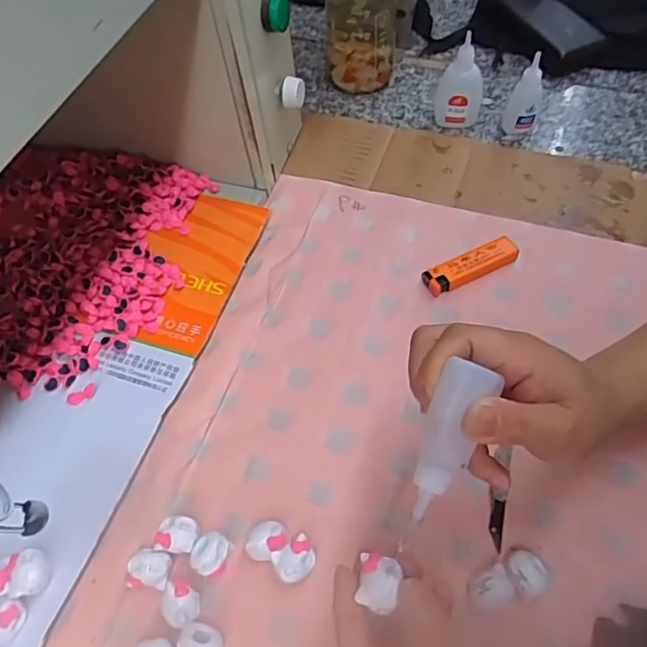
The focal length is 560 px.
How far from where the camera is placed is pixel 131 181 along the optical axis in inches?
20.15

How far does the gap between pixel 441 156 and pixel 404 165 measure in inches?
1.49

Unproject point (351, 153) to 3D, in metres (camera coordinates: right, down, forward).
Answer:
(0.028, -0.168, 0.554)

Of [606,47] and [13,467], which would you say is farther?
[606,47]

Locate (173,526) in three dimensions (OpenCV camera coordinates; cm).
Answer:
(-9.3, 12.6, 34.8)

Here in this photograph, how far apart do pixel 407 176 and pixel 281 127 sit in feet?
0.42

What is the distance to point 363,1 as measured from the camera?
20.96 inches

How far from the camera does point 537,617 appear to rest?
317 mm

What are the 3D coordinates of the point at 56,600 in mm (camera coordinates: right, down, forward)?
(-160, 166, 335)

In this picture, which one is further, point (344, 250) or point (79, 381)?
point (344, 250)

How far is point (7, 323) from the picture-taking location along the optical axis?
44.3cm

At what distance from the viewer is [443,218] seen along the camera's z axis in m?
0.50

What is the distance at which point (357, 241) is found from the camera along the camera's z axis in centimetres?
48.9

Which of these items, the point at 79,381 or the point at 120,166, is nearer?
the point at 79,381

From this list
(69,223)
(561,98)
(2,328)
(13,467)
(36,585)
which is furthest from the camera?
(561,98)

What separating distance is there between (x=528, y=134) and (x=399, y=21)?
215 millimetres

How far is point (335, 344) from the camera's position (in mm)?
437

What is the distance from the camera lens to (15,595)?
32.1cm

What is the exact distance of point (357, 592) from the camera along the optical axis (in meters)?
0.27

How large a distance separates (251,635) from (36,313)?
0.29 m

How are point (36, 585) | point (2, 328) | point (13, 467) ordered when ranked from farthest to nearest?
point (2, 328) > point (13, 467) > point (36, 585)

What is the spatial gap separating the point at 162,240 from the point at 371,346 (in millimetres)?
204

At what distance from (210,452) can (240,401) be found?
4.3cm
